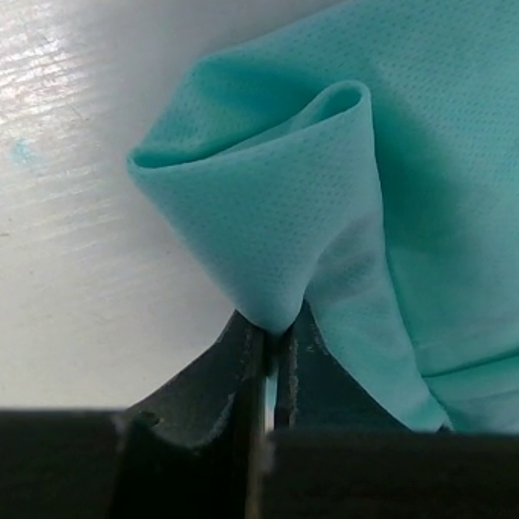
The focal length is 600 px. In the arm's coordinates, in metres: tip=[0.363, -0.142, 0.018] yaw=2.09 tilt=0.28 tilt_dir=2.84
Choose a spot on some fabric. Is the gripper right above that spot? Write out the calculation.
Fabric: pixel (512, 163)
Spot straight below the gripper: (277, 294)
Error right in the picture ~ 0.055 m
Error up in the picture ~ 0.035 m
Picture right, in the arm's axes = (cos(yaw), sin(yaw)) = (cos(2.09), sin(2.09)) = (-0.496, 0.868)
Picture up, in the arm's axes = (-sin(yaw), cos(yaw)) = (-0.868, -0.496)
Move = error right * picture right + error up * picture up = 0.055 * (-0.496, 0.868) + 0.035 * (-0.868, -0.496) = (-0.058, 0.030) m
Target = tip + move = (0.363, -0.142) + (-0.058, 0.030) = (0.305, -0.112) m
Distance to move = sqrt((-0.058)**2 + 0.030**2) = 0.065 m
Lined up (within 0.02 m)? 0.065 >= 0.02, so no
